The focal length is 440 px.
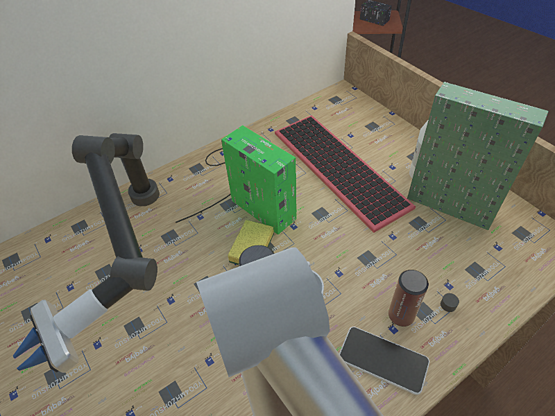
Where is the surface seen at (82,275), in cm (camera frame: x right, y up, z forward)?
(-43.9, -15.2, 99.8)

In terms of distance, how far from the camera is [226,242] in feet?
3.421

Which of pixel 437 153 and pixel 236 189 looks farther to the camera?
pixel 236 189

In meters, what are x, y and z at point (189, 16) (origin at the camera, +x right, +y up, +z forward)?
(-0.199, 0.431, 0.999)

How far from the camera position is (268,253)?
0.884 meters

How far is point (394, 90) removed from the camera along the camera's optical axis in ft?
4.213

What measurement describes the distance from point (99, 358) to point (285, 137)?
0.727 m

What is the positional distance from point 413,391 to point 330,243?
0.358m

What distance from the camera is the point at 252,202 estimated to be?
3.437ft

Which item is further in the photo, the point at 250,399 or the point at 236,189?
the point at 236,189

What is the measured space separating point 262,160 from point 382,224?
0.331 m

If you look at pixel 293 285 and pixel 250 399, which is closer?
pixel 293 285

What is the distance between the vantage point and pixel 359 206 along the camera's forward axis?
42.31 inches

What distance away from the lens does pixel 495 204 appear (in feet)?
3.191

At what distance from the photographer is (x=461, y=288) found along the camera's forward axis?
36.97 inches

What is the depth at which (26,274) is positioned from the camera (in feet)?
3.299

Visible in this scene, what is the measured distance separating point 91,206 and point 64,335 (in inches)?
19.04
